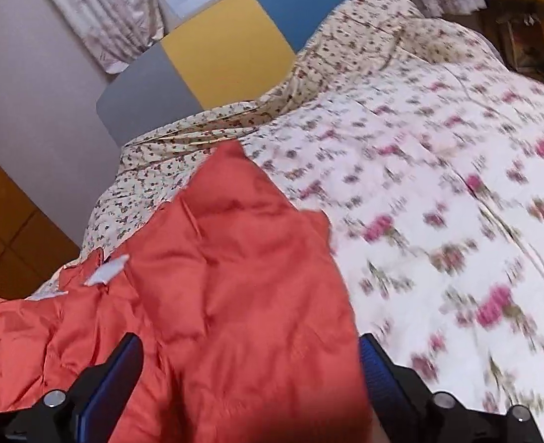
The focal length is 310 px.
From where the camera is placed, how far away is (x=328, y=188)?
1.070 ft

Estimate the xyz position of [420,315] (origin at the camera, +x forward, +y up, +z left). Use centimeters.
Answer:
(17.2, -5.7, -9.6)

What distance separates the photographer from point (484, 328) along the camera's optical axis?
0.460ft

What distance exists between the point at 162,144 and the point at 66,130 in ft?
2.589

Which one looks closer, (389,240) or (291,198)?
(389,240)

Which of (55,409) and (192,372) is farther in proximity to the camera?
(192,372)

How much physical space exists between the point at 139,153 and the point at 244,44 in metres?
0.570

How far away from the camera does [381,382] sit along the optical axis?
0.275 feet

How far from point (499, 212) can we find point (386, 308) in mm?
123

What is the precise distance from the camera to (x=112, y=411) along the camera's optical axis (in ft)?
0.224

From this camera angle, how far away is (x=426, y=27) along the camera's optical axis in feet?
2.277

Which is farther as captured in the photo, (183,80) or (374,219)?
(183,80)

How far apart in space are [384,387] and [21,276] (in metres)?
1.880

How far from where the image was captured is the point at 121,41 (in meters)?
1.025

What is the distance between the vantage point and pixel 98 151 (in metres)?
1.454

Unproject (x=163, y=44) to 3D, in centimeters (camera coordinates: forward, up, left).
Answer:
(98.9, 70.3, 39.8)

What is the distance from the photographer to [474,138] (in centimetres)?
26.1

